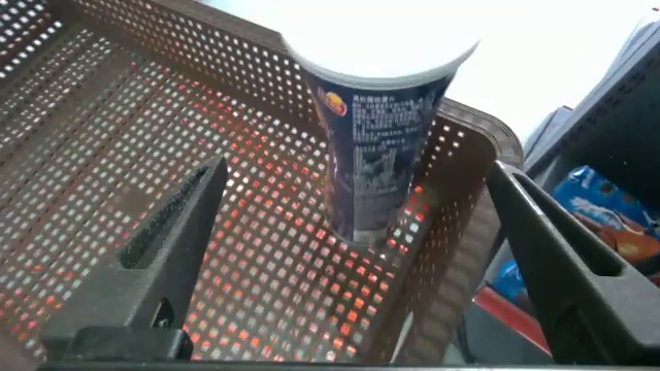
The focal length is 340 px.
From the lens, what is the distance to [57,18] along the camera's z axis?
0.42m

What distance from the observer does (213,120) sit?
0.35 m

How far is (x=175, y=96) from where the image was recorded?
0.36 m

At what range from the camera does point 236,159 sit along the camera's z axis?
1.104 feet

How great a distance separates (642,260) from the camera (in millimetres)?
480
